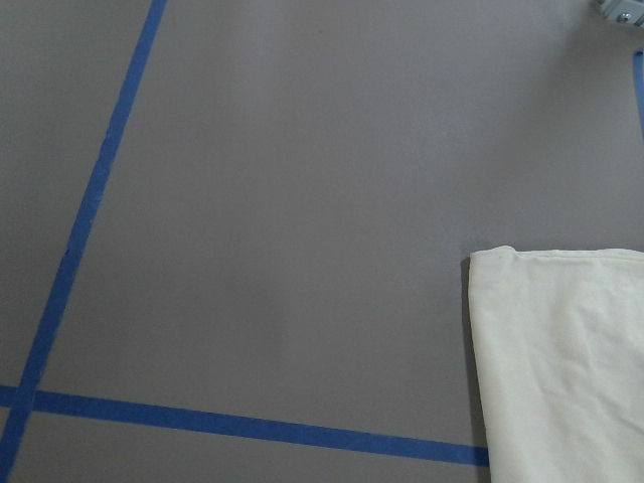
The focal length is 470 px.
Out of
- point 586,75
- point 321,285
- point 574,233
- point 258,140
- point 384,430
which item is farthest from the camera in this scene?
point 586,75

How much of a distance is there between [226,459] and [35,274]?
0.143 metres

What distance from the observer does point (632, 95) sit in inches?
15.51

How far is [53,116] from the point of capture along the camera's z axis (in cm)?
29.0

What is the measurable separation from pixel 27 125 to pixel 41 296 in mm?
110

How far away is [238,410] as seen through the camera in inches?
9.81

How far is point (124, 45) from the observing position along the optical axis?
0.318 meters

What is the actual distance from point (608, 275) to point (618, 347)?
51 millimetres

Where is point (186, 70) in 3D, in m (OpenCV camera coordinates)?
(-0.093, -0.119, 0.320)

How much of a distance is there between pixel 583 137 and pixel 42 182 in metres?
0.382

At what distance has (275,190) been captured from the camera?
30.0 centimetres

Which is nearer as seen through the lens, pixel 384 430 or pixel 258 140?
pixel 384 430

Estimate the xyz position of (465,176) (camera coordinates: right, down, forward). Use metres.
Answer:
(0.101, -0.048, 0.331)

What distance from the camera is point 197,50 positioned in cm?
32.7

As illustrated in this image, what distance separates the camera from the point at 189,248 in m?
0.275

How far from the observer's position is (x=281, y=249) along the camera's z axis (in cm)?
28.6

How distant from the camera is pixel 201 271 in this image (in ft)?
0.892

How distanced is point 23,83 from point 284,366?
24.1 cm

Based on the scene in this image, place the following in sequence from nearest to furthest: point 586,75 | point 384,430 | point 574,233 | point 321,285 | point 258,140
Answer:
point 384,430 → point 321,285 → point 258,140 → point 574,233 → point 586,75

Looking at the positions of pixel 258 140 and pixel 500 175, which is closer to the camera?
pixel 258 140

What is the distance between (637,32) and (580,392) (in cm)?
34.2

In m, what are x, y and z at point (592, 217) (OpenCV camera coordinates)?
(0.196, -0.019, 0.339)

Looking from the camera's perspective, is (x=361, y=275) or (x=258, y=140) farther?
(x=258, y=140)
